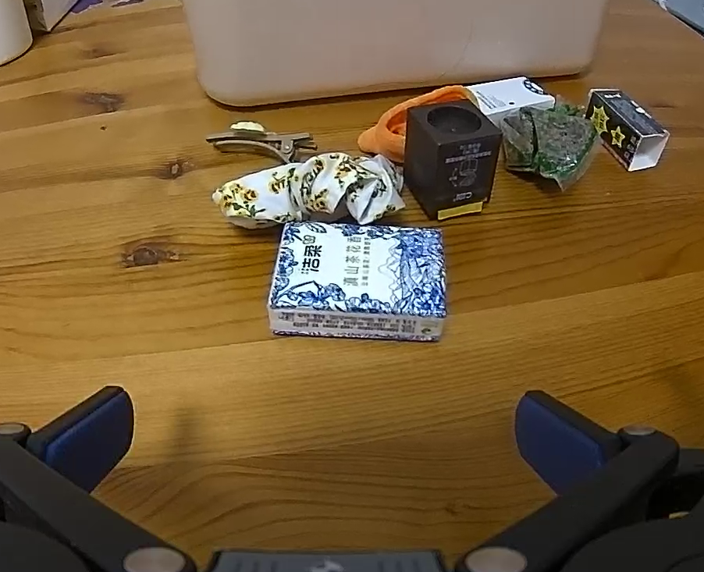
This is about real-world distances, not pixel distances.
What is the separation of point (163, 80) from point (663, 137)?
0.315 m

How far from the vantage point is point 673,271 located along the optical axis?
24.2 cm

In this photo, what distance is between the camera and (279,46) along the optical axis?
293mm

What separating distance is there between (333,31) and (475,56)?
91mm

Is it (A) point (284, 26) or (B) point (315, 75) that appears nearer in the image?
(A) point (284, 26)

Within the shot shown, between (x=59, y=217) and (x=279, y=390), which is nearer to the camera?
(x=279, y=390)

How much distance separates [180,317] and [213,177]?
3.61 inches

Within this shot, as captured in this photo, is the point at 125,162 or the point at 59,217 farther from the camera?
the point at 125,162

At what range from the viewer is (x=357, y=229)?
0.747 ft

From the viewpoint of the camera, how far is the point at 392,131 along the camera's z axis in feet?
0.910

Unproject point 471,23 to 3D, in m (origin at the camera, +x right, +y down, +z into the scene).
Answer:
(0.070, -0.150, 0.307)

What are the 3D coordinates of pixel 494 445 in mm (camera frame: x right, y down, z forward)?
(48, 54, 187)

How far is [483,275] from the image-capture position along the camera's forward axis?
0.240 meters

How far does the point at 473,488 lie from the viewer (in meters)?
0.176

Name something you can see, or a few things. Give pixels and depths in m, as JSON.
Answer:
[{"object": "wooden table", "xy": [14, 214], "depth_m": 0.267}, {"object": "green packet", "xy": [552, 140], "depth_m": 0.264}, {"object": "hair clip", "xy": [260, 140], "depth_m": 0.285}, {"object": "blue-and-white tissue pack", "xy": [359, 282], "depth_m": 0.207}, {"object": "small black box", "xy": [627, 128], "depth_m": 0.288}, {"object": "floral scrunchie", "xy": [311, 190], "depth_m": 0.231}]

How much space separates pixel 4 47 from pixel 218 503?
0.422m

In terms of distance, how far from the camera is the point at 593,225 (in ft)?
0.861

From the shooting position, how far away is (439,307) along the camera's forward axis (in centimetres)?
20.1
